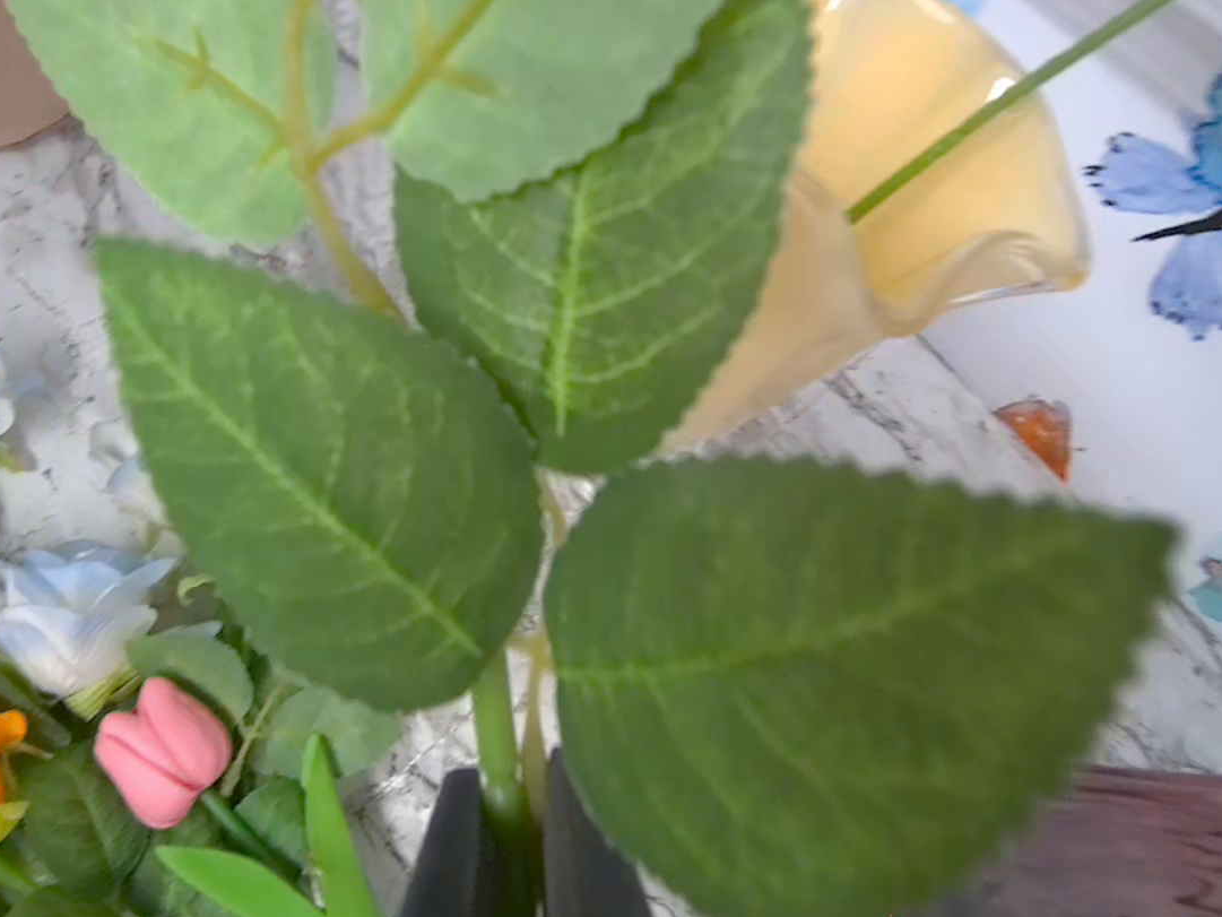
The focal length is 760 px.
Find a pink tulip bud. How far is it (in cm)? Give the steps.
Pixel: (166, 743)
Opposite edges: (121, 711), (202, 792)
Size in pixels = sqrt((202 - 121)^2 + (792 - 711)^2) = 115 px
Real size ≈ 3.6 cm
Distance from the camera = focal length * real size / size in pixels = 760 * 3.6 / 115 = 23.8 cm
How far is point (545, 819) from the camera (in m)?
0.080
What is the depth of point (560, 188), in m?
0.065
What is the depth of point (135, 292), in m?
0.061
